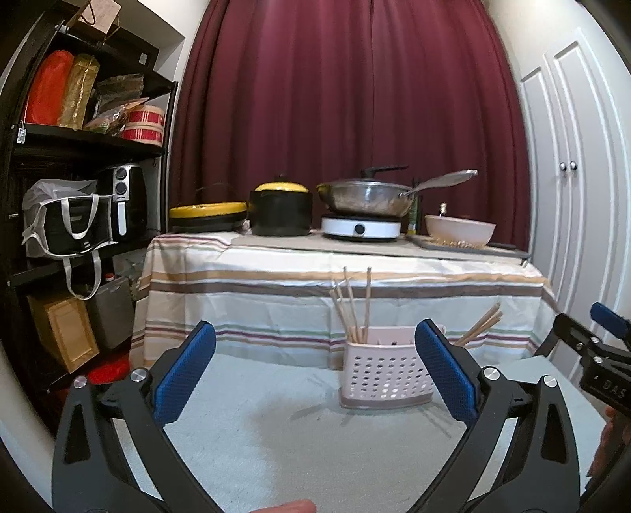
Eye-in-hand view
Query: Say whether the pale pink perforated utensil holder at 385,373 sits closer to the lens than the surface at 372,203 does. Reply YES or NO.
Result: YES
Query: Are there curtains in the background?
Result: Yes, dark red curtains hang in the background.
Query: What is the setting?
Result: An indoor room with a cloth-covered table
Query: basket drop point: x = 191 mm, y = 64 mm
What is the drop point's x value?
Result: The drop point's x value is 191 mm.
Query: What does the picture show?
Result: Black and blue grippers are in front of a perforated basket holding sticks, with cookware on a raised surface behind it and shelves to the left.
